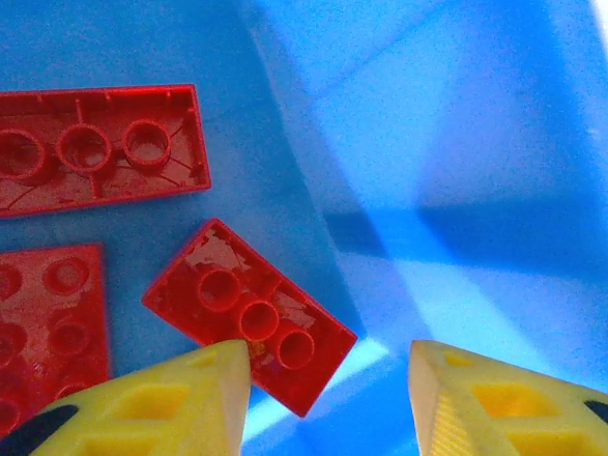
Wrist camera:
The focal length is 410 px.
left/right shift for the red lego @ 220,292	left 3.3 cm
